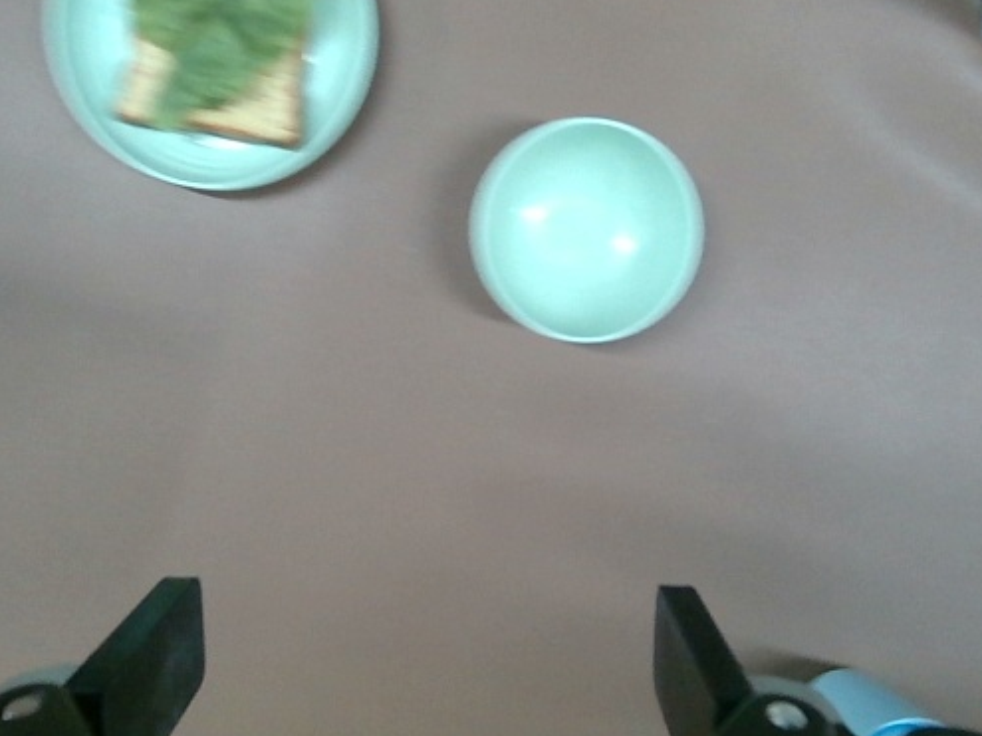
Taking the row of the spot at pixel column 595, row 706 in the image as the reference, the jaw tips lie above it.
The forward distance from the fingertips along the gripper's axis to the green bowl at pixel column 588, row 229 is 35.4 cm.
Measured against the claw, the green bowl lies right.
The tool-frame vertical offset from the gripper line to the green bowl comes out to 10.2 cm up.
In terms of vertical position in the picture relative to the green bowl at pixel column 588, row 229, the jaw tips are further down.
